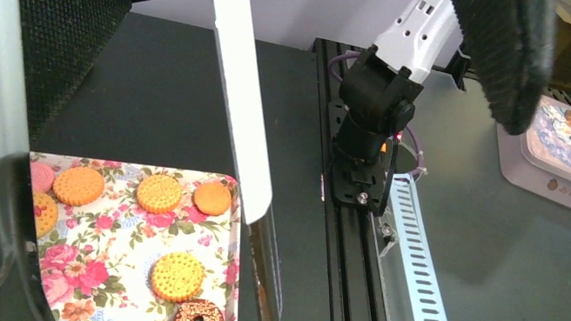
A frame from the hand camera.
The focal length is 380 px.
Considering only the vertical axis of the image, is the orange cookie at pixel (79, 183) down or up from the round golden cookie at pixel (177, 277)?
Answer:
up
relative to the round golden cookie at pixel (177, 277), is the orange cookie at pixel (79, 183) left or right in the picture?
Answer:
left
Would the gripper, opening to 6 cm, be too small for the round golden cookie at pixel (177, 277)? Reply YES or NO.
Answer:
NO
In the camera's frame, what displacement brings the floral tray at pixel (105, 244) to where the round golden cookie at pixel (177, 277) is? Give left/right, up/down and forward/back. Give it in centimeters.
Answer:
7.4 cm to the right / 2.7 cm down / 1.7 cm back
